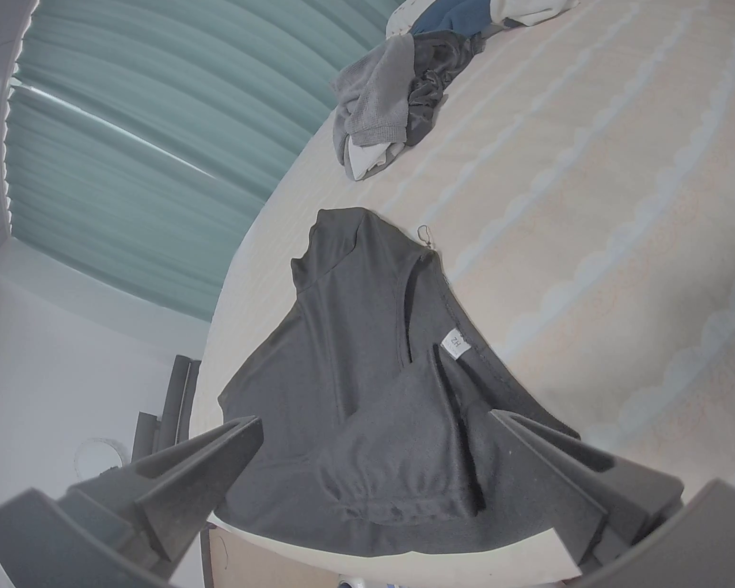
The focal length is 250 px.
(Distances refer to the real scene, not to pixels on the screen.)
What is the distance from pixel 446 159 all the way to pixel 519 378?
240 mm

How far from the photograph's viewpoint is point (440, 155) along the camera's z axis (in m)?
0.264

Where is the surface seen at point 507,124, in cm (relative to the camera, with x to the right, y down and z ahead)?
(14.3, -17.3, 20.0)

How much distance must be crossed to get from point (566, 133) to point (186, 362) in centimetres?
282.8

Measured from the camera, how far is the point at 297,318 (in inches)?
14.55

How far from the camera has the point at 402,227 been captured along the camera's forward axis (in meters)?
0.268

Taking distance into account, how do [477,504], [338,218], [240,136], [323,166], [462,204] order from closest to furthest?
[477,504]
[462,204]
[338,218]
[323,166]
[240,136]

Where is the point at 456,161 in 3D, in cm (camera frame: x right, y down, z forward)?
(9.6, -14.2, 23.8)

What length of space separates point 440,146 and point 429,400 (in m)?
0.282

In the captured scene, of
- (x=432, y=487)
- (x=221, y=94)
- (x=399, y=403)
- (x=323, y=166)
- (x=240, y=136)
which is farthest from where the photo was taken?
(x=240, y=136)

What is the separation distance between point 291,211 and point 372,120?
1.512ft

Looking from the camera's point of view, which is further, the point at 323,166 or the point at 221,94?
the point at 221,94

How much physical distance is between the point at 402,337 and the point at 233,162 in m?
1.723

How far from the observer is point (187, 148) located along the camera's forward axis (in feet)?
3.991

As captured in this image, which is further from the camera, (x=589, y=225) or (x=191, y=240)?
(x=191, y=240)

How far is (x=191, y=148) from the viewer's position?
122.3 centimetres

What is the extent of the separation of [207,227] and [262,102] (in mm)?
1020

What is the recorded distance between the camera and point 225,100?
3.560 ft

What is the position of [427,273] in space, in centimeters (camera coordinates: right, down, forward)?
(5.2, -1.8, 21.1)

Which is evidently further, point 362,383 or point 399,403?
point 362,383

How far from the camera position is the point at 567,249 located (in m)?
0.130

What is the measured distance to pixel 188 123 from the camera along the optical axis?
111.3 centimetres

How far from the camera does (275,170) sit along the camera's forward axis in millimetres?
1484
